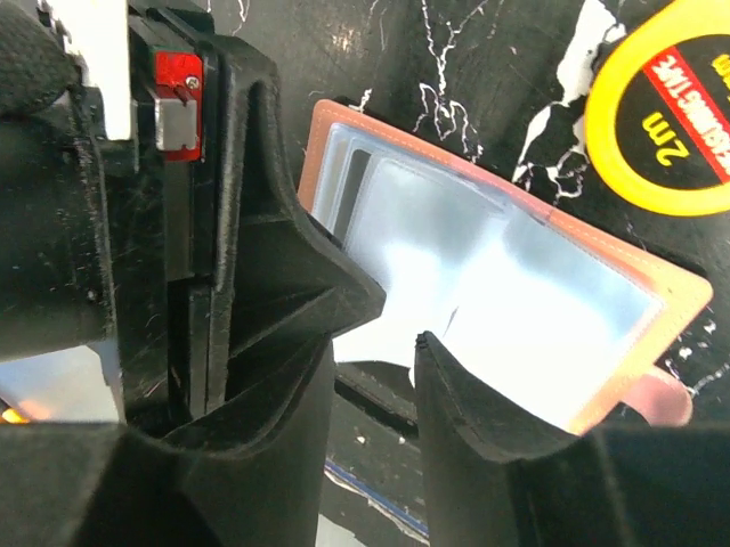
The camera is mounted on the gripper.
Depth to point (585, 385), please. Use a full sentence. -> As far as I can tell, point (585, 385) is 18.5 centimetres from the camera.
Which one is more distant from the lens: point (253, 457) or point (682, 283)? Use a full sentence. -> Of the pair point (253, 457) and point (682, 283), the one farther out is point (682, 283).
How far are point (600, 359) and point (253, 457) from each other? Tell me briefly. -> As the crow flies, point (600, 359) to point (253, 457) is 15.4 centimetres.
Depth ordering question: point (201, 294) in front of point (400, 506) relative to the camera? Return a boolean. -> True
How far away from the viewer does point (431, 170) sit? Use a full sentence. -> In this image, the depth of point (431, 170) is roughly 18.4 centimetres.
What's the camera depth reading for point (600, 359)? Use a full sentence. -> From the viewpoint of this photo, point (600, 359) is 17.8 centimetres away.
